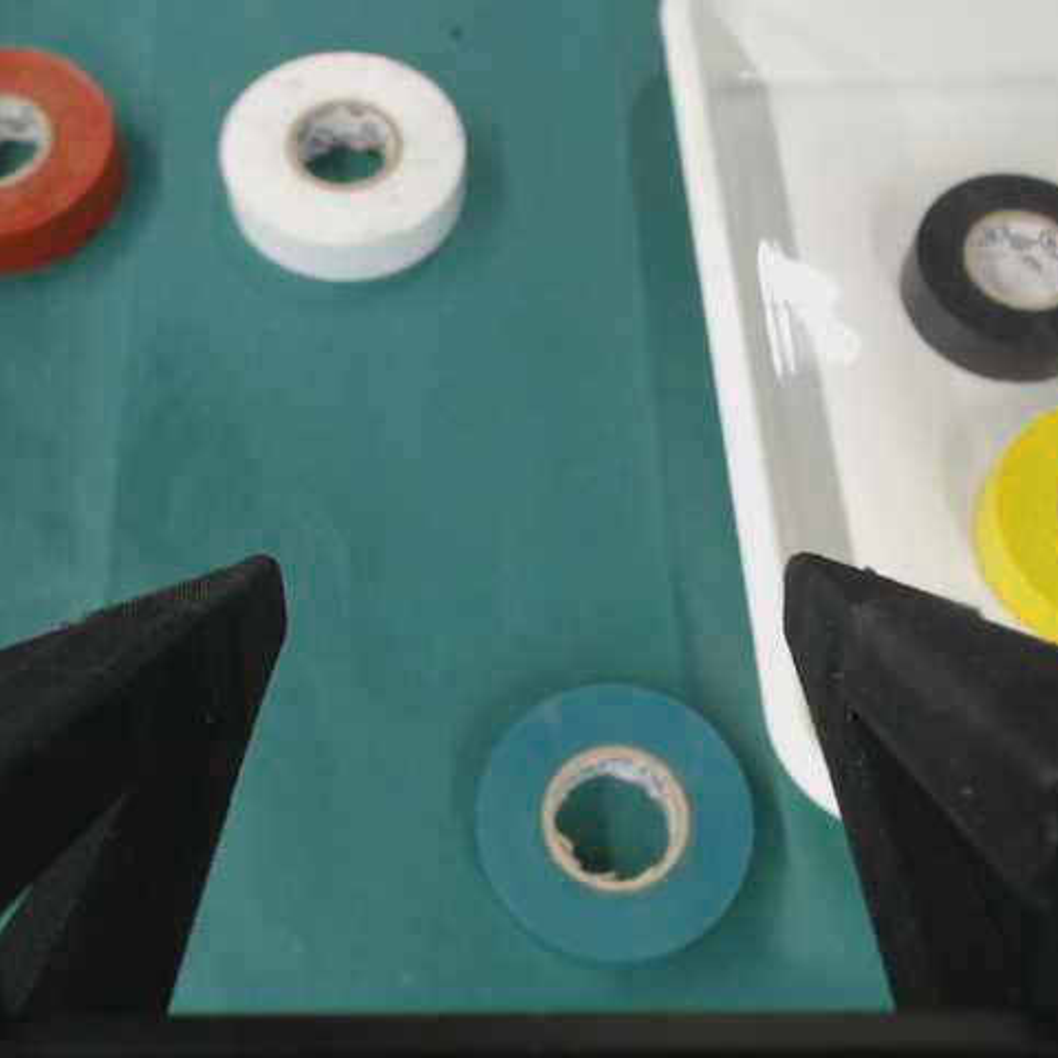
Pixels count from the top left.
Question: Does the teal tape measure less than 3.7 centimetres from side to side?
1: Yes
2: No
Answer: 2: No

